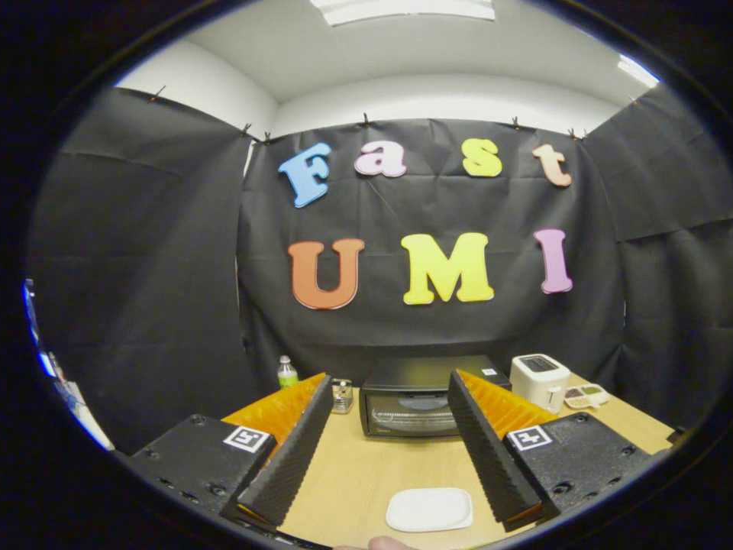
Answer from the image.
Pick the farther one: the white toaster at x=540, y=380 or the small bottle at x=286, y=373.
the small bottle
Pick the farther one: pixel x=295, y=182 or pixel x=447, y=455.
pixel x=295, y=182
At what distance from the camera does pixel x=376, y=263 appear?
0.933 m
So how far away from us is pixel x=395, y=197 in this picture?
0.962 m
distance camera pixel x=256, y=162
1.026 m
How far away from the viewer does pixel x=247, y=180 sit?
0.998 m
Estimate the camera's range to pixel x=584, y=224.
0.784 m
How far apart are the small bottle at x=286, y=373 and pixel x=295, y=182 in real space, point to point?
0.899 m
